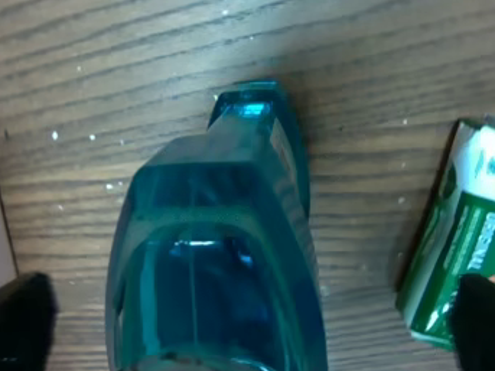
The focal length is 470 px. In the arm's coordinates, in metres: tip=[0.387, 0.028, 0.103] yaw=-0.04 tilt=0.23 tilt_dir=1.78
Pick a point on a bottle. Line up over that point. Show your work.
Bottle: at (212, 296)
Going straight down, the gripper lands at: (261, 155)
Error right in the picture: about -0.004 m
Error up in the picture: about 0.012 m (as if seen from straight overhead; perspective puts the point's pixel below the landing spot)
Picture right, in the arm's axes = (cos(yaw), sin(yaw)) = (cos(-0.04), sin(-0.04)) = (0.999, -0.040)
Picture up, in the arm's axes = (-sin(yaw), cos(yaw)) = (0.040, 0.999)
Move = error right * picture right + error up * picture up = -0.004 * (0.999, -0.040) + 0.012 * (0.040, 0.999) = (-0.004, 0.012) m
New position = tip + move = (0.387, 0.028) + (-0.004, 0.012) = (0.383, 0.040) m
Distance to move = sqrt((-0.004)^2 + 0.012^2) = 0.013 m
Lined up before moving (within 0.02 m)? 0.013 < 0.02, so yes
